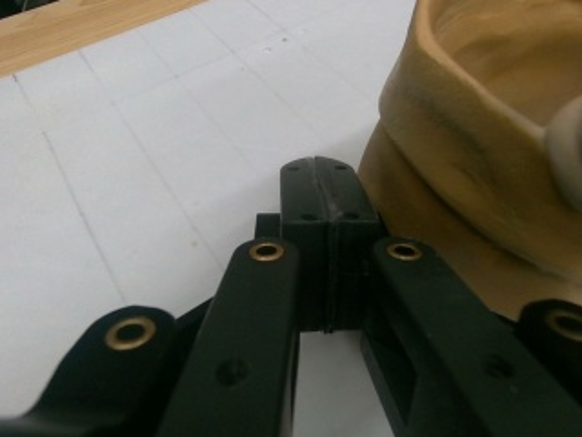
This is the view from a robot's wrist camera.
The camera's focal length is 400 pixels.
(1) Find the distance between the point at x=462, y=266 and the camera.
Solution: Its depth is about 9 cm.
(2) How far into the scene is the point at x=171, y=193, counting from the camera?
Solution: That's 15 cm.
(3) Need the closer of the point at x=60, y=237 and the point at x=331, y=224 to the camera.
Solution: Pretty sure it's the point at x=331, y=224.
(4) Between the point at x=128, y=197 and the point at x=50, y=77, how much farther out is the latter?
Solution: Just about 4 cm.
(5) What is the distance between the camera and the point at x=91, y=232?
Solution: The camera is 14 cm from the point at x=91, y=232.
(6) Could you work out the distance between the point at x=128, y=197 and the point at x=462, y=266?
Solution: It's about 11 cm.
